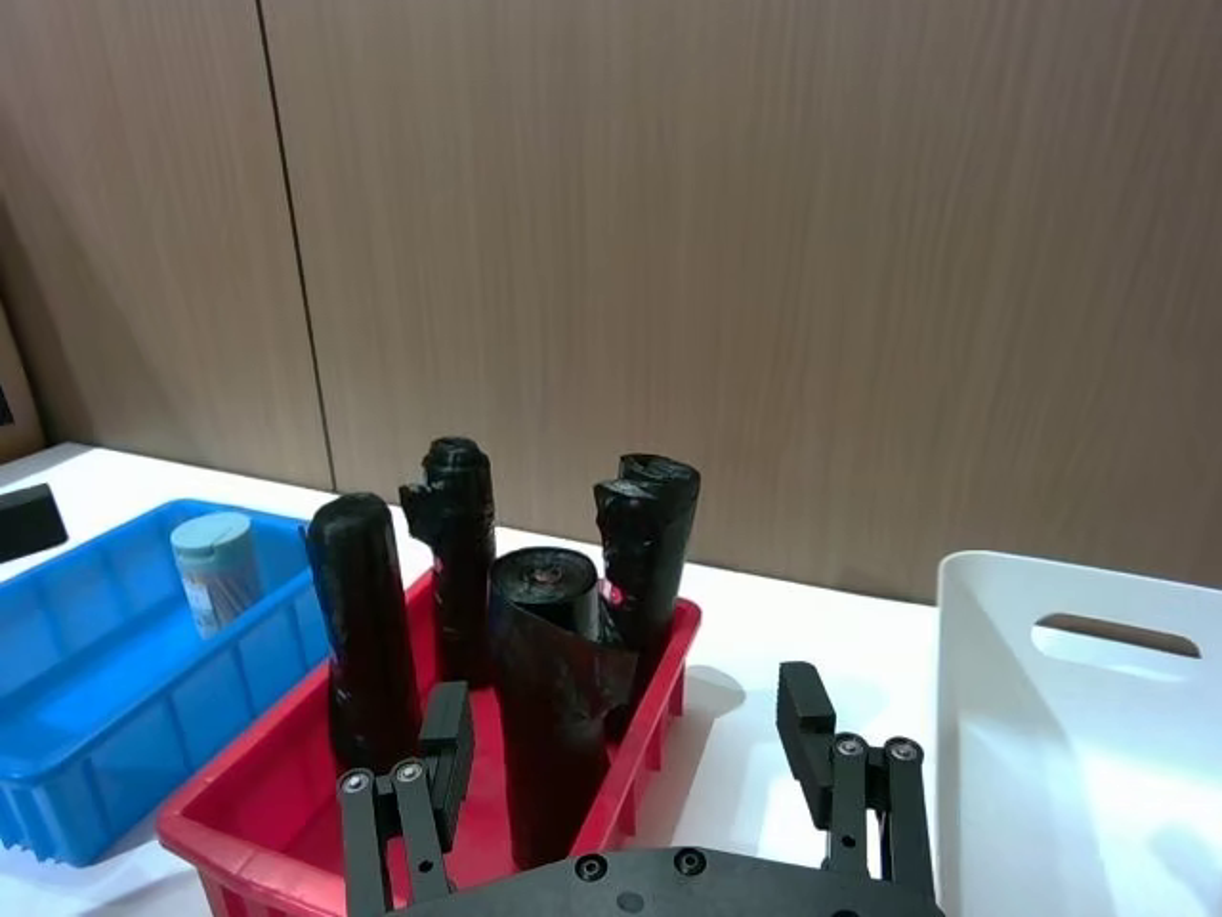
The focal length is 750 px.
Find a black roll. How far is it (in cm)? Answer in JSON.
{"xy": [350, 535], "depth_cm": 34.4}
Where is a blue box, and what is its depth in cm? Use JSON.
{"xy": [104, 644], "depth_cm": 51.4}
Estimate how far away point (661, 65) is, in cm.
50.3
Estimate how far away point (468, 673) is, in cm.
47.2
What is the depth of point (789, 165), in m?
0.497
